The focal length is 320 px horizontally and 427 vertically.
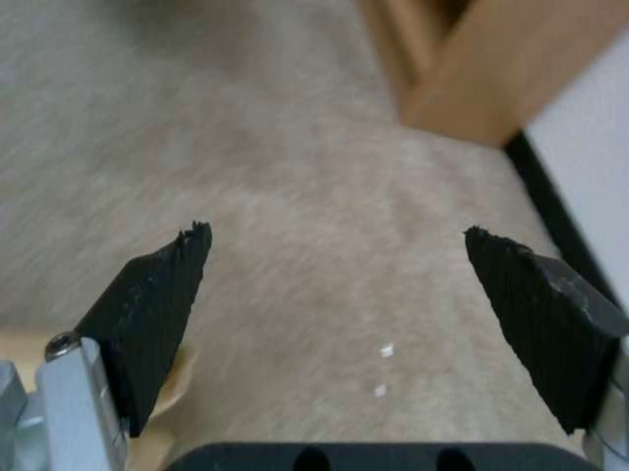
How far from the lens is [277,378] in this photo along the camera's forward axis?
241 mm

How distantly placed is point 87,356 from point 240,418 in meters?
0.17

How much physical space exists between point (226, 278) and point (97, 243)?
0.293ft

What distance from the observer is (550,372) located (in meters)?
0.09

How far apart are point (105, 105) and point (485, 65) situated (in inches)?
19.19

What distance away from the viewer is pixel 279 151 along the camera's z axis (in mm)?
347

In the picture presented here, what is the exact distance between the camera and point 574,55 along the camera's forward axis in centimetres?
52.2

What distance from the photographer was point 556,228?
602 millimetres

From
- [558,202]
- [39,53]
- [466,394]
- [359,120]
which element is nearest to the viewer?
[39,53]

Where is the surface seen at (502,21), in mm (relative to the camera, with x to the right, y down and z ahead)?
(252, -217, 422)

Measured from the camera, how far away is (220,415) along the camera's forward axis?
0.21 metres

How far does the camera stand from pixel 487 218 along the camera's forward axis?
1.685ft

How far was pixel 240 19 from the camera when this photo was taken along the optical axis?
0.41m

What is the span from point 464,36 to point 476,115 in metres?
0.15

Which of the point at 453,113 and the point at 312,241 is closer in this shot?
the point at 312,241

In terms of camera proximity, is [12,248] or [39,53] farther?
[39,53]

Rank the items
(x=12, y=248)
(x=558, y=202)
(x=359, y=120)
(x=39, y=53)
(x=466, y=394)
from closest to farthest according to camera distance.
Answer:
1. (x=12, y=248)
2. (x=39, y=53)
3. (x=466, y=394)
4. (x=359, y=120)
5. (x=558, y=202)

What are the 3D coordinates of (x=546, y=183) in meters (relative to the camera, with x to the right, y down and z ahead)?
(0.454, -0.078, 0.619)

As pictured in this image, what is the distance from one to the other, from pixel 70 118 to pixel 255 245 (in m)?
0.16

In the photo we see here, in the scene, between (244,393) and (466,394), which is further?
(466,394)

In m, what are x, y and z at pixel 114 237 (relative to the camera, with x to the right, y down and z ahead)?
(-0.142, 0.000, 0.224)

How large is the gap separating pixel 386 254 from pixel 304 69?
8.76 inches

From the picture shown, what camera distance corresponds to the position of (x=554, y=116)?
612mm
